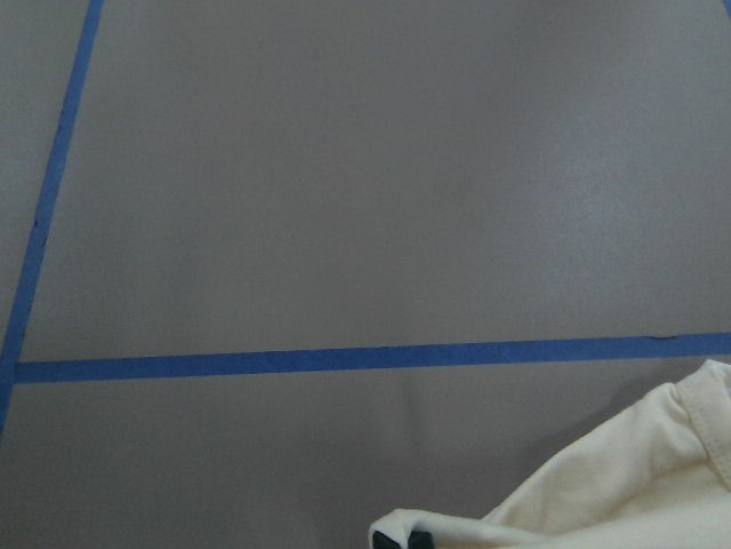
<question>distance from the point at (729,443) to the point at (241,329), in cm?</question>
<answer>Around 21.3 cm</answer>
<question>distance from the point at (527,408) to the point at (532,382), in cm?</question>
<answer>Around 1.2 cm</answer>
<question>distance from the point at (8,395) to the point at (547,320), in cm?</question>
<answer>Around 25.3 cm</answer>
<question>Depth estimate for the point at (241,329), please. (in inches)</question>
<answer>Around 9.9 in</answer>
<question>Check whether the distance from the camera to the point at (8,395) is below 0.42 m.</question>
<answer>Yep</answer>
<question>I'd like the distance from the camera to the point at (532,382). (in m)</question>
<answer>Around 0.235 m</answer>
